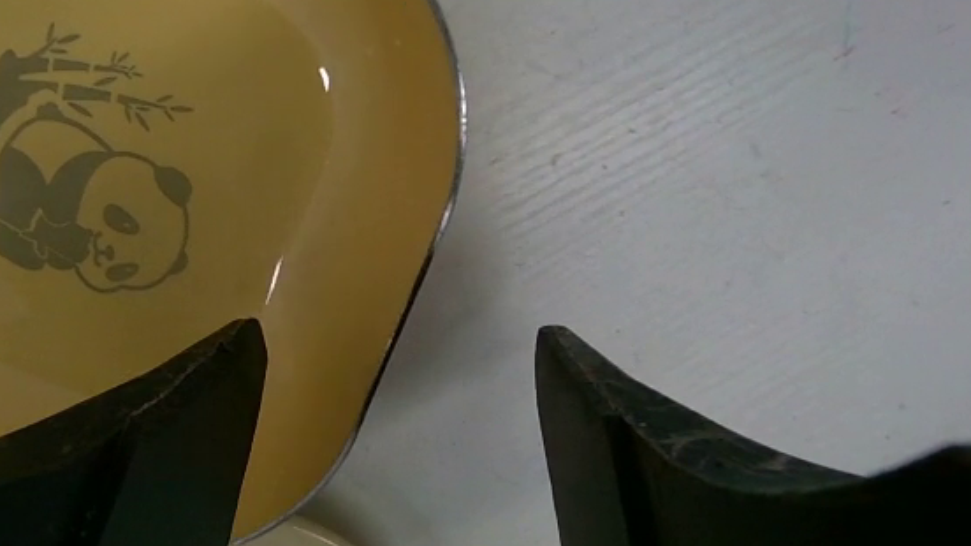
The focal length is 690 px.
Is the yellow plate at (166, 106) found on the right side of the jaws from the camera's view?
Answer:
No
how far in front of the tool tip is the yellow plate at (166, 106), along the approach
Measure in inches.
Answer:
Around 1.5 inches forward.
